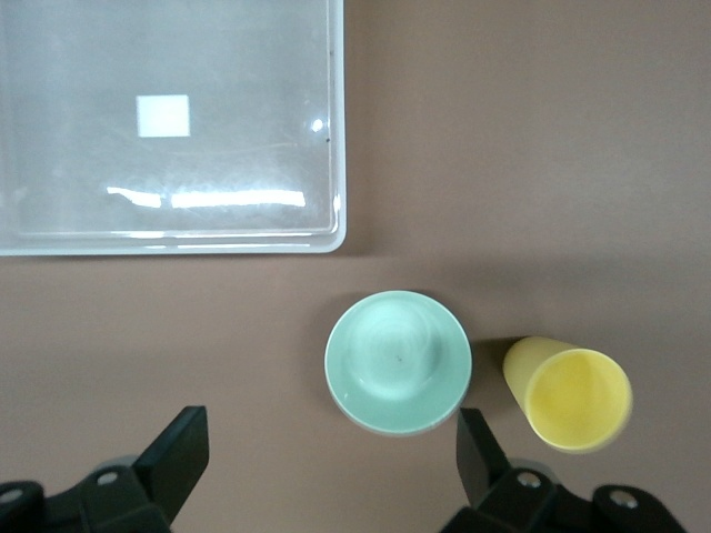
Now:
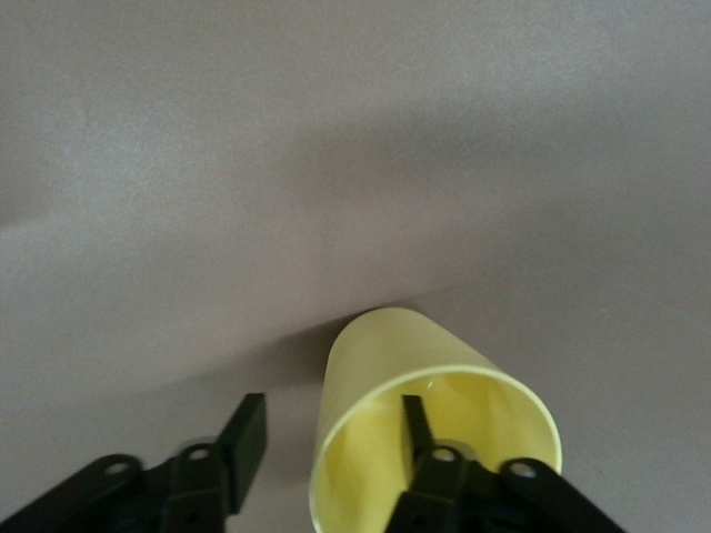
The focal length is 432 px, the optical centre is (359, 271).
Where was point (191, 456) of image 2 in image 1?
on the gripper
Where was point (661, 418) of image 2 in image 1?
[675, 446]
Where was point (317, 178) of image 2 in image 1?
[523, 270]
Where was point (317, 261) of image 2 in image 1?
[512, 308]
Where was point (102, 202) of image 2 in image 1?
[427, 258]
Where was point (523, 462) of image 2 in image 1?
on the gripper
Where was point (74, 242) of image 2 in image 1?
[409, 272]
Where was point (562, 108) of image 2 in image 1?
[643, 265]
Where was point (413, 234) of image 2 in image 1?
[560, 307]
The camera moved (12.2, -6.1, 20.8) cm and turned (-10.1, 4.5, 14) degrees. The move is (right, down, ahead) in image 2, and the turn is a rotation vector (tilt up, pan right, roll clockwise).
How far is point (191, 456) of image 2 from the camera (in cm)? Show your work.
Same point in image 1: it moves with the camera, so can't triangulate
Estimated depth ≈ 11.4 cm
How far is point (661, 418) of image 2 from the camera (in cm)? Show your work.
Same point in image 1: (675, 446)
Lens distortion: small
Corrected for the turn = (675, 446) rotated by (10.1, -4.5, -14) degrees = (636, 288)
Shift in y = 288 - 418 = -130 px
Pixels from centre = 288 - 271 = 17 px
Depth = (focal length * move down - pixels from centre * move ahead) / shift = (432 * (-6.1) - 17 * 20.8) / (-130) = (-2635.2 - 353.6) / (-130) = -2988.8 / (-130) = 23.0 cm
